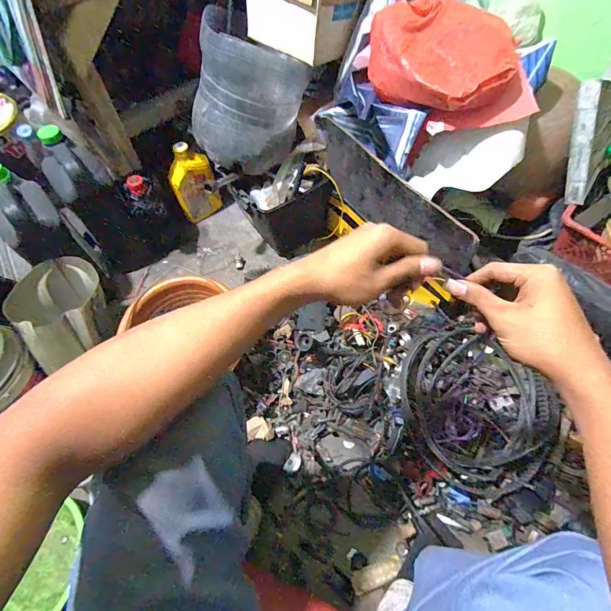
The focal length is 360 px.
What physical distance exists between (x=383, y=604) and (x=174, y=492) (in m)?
0.47

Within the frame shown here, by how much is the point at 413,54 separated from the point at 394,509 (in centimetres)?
77.7

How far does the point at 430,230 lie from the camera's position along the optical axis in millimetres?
704

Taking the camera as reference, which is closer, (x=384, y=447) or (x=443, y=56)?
(x=443, y=56)

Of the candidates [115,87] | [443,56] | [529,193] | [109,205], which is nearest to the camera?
[443,56]

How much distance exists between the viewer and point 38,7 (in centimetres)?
59.7

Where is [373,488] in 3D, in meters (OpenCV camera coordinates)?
(0.131, 0.353, 0.702)

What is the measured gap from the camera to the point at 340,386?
2.436ft

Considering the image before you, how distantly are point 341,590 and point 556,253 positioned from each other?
75.3 centimetres

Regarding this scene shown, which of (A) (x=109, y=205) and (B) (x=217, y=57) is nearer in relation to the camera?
(B) (x=217, y=57)

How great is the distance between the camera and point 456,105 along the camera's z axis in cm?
54.3

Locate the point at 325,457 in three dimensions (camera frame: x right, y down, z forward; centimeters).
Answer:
(4.1, 30.9, 74.0)

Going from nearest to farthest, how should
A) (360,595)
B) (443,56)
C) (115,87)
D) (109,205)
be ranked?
(443,56) → (360,595) → (115,87) → (109,205)

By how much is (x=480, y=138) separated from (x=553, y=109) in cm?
15.8

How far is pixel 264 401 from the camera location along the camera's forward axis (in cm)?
79.0

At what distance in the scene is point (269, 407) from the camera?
78.8 cm

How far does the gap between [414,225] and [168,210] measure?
676 millimetres

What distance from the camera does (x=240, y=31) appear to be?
2.723ft

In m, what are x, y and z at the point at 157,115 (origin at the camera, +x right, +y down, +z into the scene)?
(-0.361, -0.463, 0.888)

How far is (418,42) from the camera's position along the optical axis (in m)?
0.57

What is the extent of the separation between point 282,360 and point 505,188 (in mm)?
583

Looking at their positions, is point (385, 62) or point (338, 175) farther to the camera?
point (338, 175)

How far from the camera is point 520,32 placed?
69.6 centimetres
